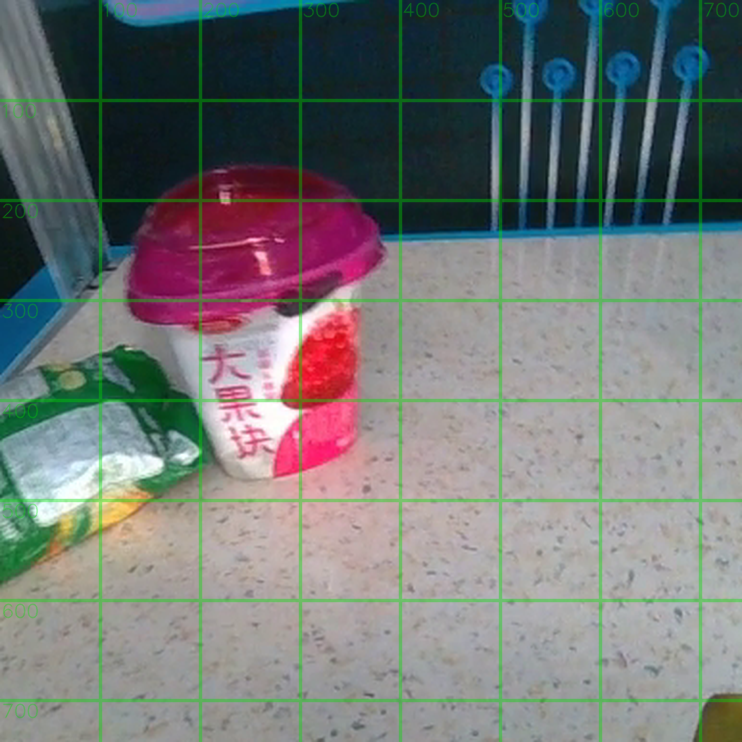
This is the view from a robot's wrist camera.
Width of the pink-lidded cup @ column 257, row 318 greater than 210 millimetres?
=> no
